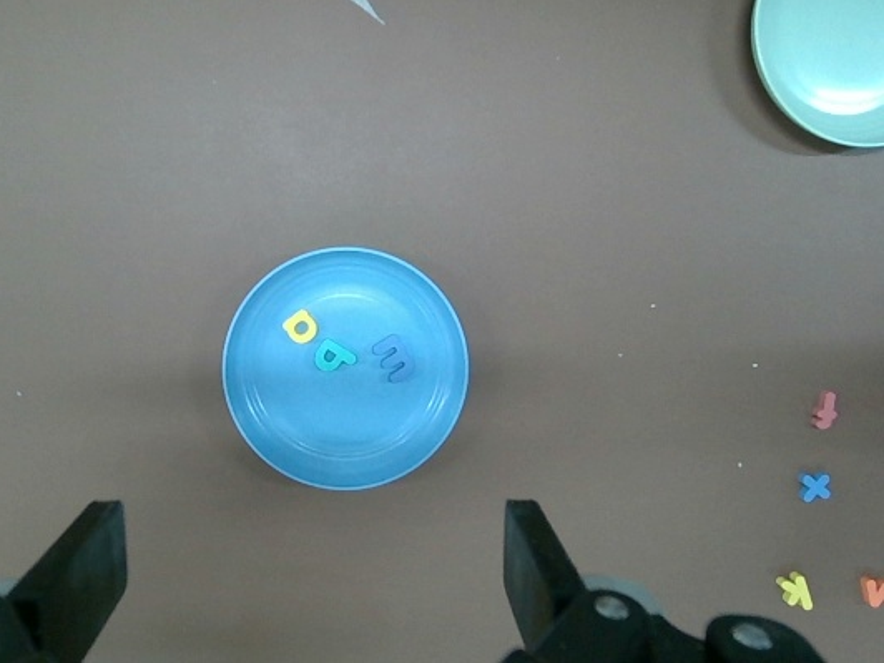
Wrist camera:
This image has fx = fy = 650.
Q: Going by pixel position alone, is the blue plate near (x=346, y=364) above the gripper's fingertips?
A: Yes.
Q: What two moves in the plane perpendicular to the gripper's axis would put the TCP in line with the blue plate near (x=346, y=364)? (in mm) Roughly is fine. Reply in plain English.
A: Move 1 millimetre right and 48 millimetres down.
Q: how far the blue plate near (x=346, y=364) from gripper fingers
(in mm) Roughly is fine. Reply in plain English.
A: 371 millimetres away.
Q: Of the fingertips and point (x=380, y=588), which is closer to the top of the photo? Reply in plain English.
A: The fingertips are closer to the top edge than point (x=380, y=588).
